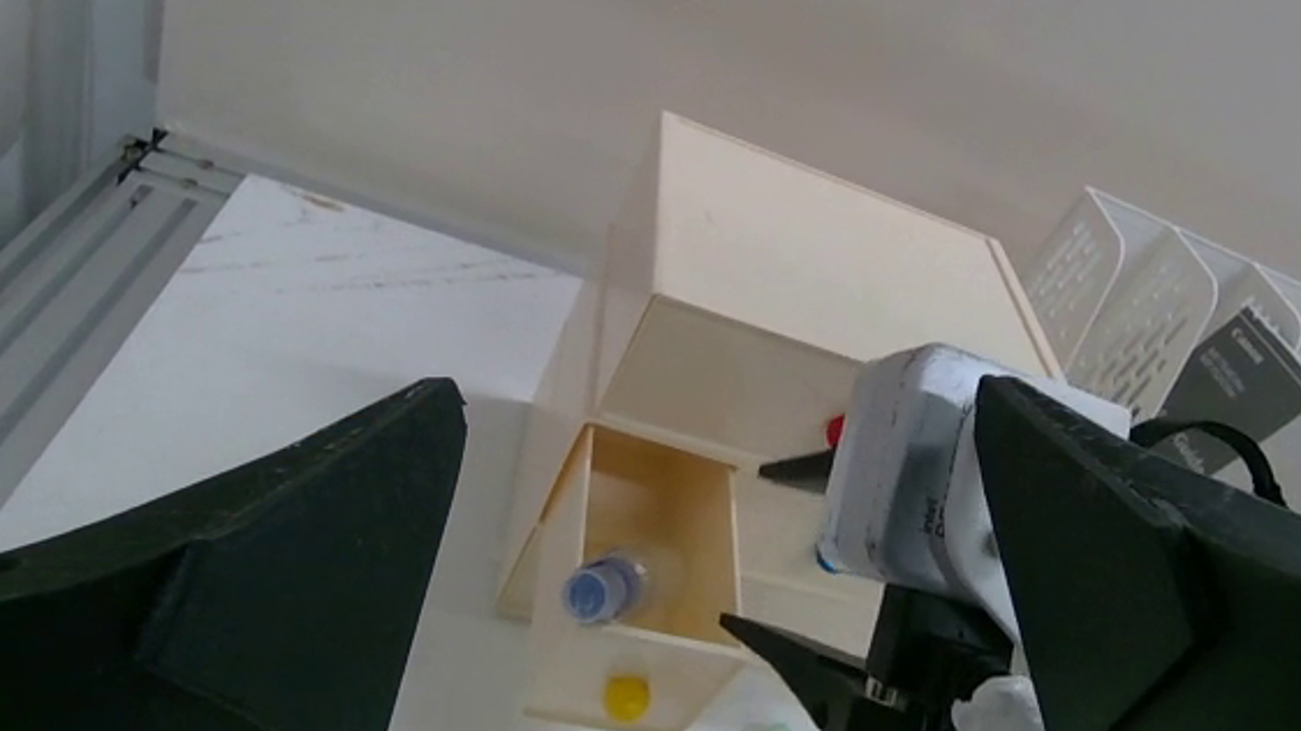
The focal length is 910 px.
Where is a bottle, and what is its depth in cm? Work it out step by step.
Location: (626, 584)
Opposite edges: (605, 556), (635, 616)
Size in pixels = √((635 - 605)² + (616 - 556)²) = 67 px
Physical size ≈ 2.6 cm
Distance from the camera = focal length × physical size / size in pixels = 910 × 2.6 / 67 = 35.3 cm
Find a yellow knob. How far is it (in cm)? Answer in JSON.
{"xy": [626, 699], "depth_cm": 36.0}
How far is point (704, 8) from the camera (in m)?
0.663
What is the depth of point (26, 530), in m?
0.423
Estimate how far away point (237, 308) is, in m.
0.576
